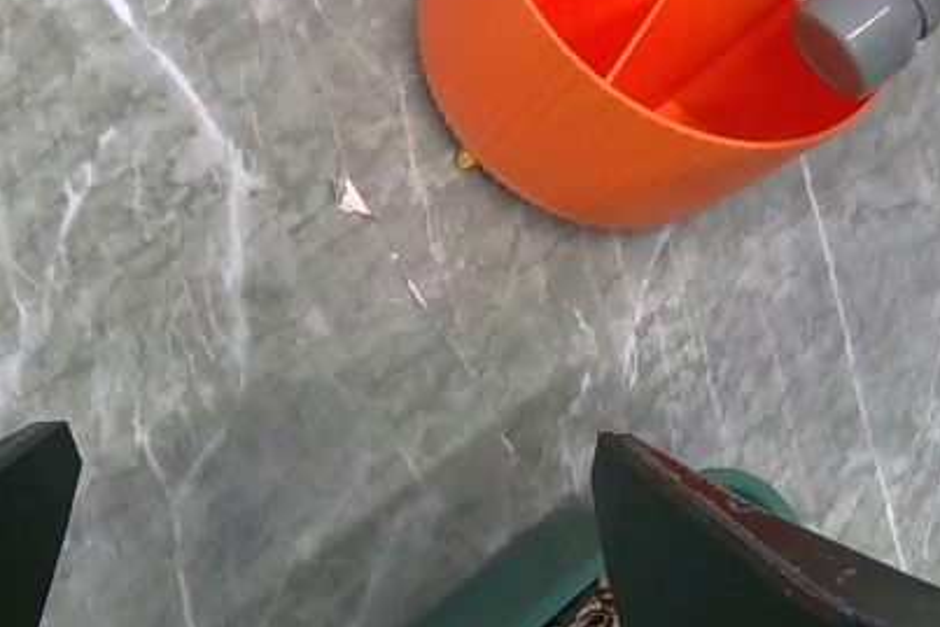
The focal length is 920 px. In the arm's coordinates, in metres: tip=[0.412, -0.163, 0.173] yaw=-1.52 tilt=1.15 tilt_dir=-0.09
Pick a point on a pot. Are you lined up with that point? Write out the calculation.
Pot: at (605, 33)
Going straight down, the gripper lands at: (205, 506)
Offset right in the picture ≈ 0.111 m
Offset up in the picture ≈ 0.151 m
Picture right, in the arm's axes = (cos(yaw), sin(yaw)) = (cos(-1.52), sin(-1.52)) = (0.051, -0.999)
Picture up, in the arm's axes = (-sin(yaw), cos(yaw)) = (0.999, 0.051)
Move = offset right · picture right + offset up · picture up = 0.111 · (0.051, -0.999) + 0.151 · (0.999, 0.051) = (0.157, -0.103) m
Target = tip + move = (0.412, -0.163) + (0.157, -0.103) = (0.569, -0.266) m
Length of the move = √(0.157² + (-0.103)²) = 0.188 m
Lined up (within 0.02 m)? 0.188 ≥ 0.02, so no
